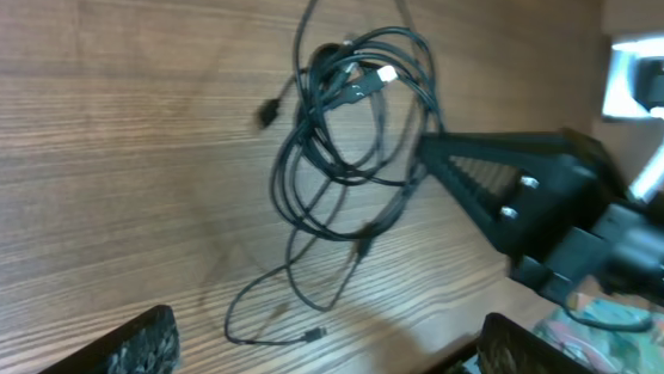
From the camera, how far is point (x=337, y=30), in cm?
Looks like 39.7cm.

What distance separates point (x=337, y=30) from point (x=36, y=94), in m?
approx 0.265m

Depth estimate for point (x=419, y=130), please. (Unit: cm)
Around 49.4cm.

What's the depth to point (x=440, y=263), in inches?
I'd estimate 21.8in.

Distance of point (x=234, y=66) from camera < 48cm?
yes

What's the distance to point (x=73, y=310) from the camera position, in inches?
It's roughly 11.0in from the lens.

